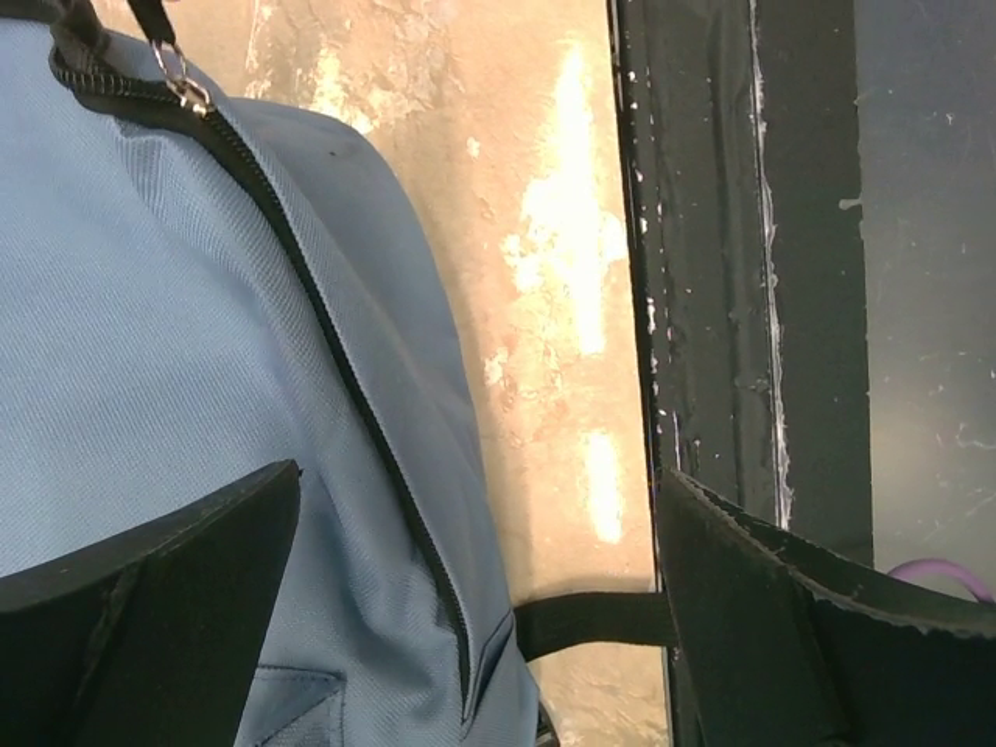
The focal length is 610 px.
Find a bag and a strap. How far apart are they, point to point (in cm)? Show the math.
Bag: pixel (229, 333), depth ≈ 18.0 cm
Strap: pixel (554, 623), depth ≈ 31.2 cm
Offset in the image plane ≈ 17.6 cm
Depth offset = 31.2 - 18.0 = 13.2 cm
Total distance = √(offset in the image plane² + depth offset²) = √(17.6² + 13.2²) = 22.0 cm
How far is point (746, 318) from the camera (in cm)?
30.4
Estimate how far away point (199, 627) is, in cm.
9.9
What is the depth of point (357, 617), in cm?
17.3
